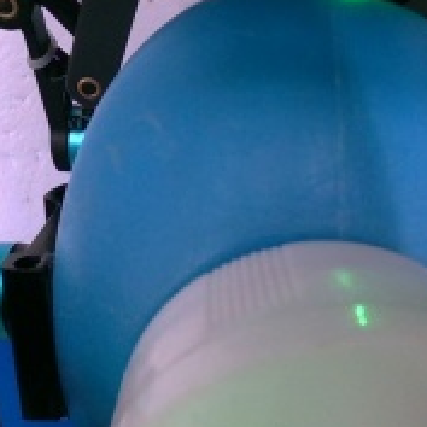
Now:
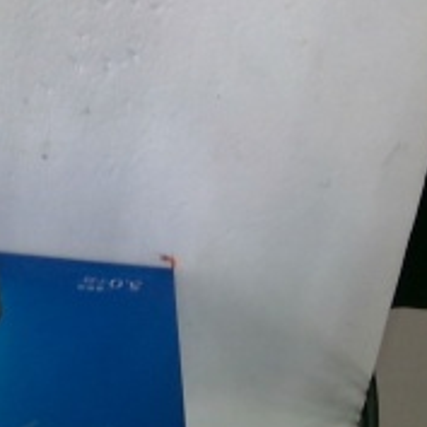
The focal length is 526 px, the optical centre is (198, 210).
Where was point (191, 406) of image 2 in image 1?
out of view
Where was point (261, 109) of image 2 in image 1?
hidden
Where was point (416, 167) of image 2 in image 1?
hidden
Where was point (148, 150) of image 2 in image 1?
hidden
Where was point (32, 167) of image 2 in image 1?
out of view
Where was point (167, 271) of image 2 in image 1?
hidden
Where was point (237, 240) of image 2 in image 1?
hidden
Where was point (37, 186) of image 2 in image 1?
out of view
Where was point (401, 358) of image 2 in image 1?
out of view
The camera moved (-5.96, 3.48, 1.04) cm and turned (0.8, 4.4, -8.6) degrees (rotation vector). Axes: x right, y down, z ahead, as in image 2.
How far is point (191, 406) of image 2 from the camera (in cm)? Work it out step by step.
Match in image 1: out of view, so can't triangulate
Depth by eye ~ 34.5 cm
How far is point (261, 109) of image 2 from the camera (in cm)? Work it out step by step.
Match in image 1: hidden, so can't triangulate
Depth by eye ~ 29.0 cm
